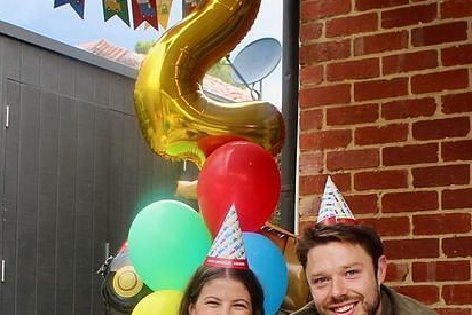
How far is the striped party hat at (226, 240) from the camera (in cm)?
236.7
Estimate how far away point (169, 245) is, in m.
3.203
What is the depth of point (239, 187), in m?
3.303
